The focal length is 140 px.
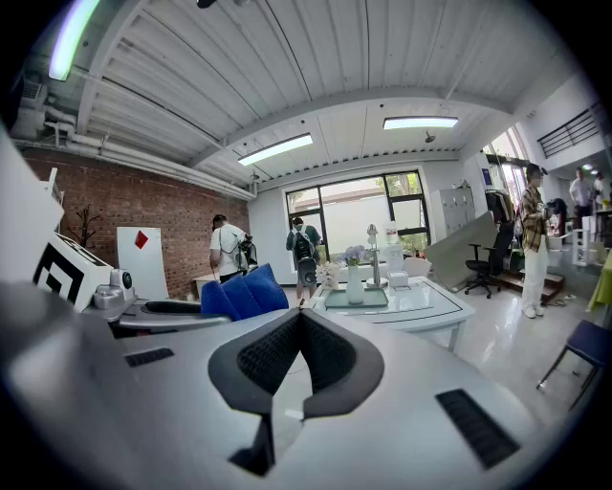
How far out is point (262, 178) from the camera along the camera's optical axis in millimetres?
3567

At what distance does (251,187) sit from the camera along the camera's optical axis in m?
3.743

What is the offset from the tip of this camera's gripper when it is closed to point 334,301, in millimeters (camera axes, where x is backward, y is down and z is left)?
(-666, 289, -175)

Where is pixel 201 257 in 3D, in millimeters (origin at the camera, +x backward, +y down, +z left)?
(-2443, 319, 1997)

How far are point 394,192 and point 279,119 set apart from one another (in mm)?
3046

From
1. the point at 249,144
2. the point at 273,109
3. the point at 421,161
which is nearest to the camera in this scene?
the point at 273,109

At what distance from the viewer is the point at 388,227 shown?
2.695 metres

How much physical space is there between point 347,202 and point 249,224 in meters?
2.783

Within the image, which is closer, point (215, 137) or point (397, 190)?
point (215, 137)

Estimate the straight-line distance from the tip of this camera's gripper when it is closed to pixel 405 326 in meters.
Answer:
0.575

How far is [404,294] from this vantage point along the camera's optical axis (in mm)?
702

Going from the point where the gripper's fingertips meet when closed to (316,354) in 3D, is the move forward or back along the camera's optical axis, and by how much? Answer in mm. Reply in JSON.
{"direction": "back", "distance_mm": 23}

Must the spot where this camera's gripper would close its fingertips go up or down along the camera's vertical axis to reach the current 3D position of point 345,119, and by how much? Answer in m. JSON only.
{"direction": "up", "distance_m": 1.913}

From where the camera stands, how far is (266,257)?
3867 millimetres

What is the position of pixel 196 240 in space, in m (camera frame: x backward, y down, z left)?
(-2.397, -0.014, 2.070)

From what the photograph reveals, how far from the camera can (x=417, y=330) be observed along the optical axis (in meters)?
0.404

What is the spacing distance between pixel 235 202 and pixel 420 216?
474.1 centimetres

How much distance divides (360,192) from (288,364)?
384.5cm

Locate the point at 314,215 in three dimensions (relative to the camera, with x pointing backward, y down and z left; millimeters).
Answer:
(-3769, -678, -252)

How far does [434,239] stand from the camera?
2.729 meters

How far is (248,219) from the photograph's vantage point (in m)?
3.997

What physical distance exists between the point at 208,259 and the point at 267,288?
3109 millimetres

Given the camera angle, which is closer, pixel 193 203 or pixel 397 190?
pixel 193 203

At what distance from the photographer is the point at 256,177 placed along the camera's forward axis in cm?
263.7

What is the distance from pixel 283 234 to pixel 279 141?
218.7 cm

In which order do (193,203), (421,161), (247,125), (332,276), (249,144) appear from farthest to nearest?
(421,161) > (193,203) > (249,144) > (247,125) > (332,276)
